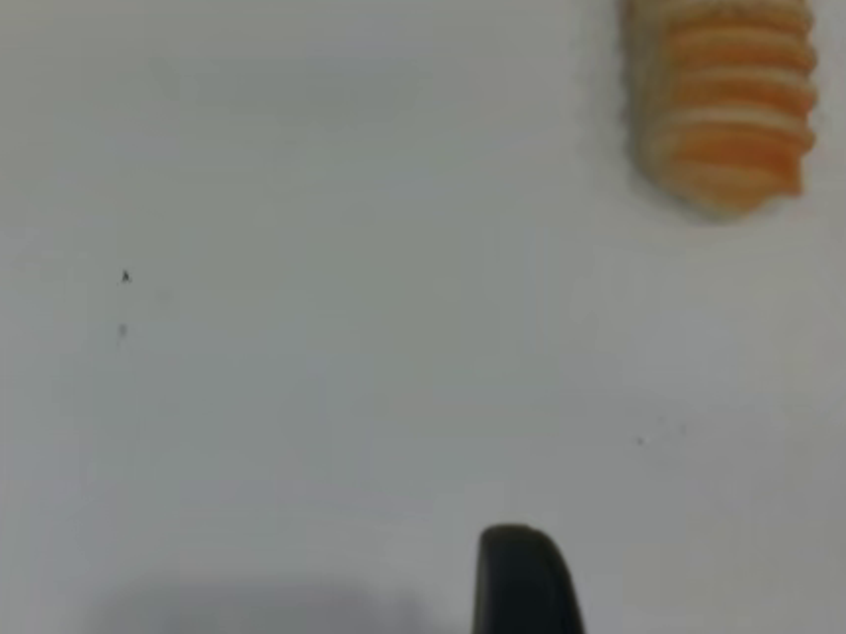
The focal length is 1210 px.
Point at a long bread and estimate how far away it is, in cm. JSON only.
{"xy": [722, 26], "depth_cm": 42.8}
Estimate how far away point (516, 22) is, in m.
0.471
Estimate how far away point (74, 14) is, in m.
0.471
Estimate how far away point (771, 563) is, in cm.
42.2
